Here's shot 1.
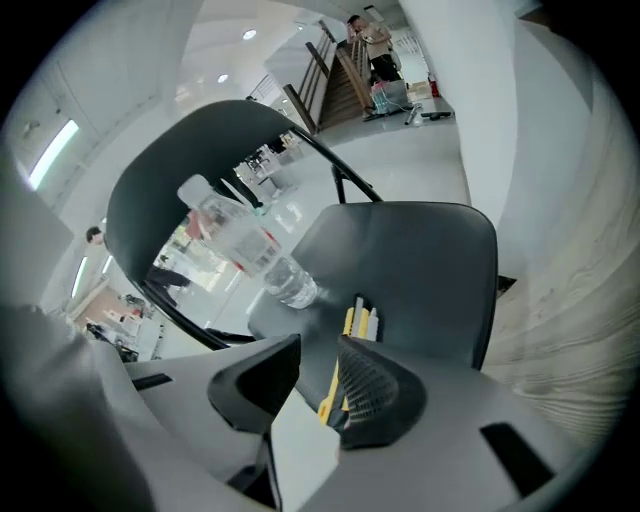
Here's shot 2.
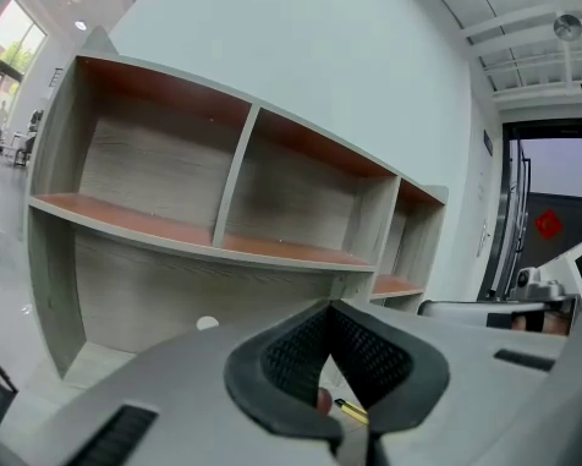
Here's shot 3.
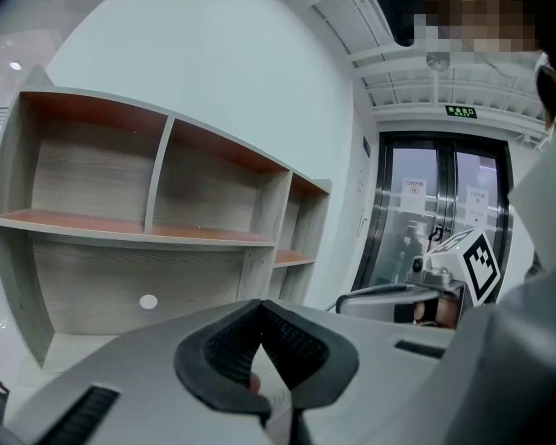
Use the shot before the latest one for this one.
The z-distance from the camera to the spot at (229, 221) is 0.37 m.
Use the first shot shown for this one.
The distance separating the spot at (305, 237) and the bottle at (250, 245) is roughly 0.24 m.
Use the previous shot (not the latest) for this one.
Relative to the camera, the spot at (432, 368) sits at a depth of 0.04 m.
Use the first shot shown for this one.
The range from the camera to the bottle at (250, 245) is 0.15 m.
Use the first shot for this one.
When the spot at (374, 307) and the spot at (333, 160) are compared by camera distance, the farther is the spot at (333, 160).
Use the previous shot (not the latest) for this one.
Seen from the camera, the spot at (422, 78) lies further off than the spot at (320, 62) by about 0.12 m.
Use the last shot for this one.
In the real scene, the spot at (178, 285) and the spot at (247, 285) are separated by 0.22 m, point to point.
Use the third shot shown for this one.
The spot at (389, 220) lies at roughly 2.01 m from the camera.
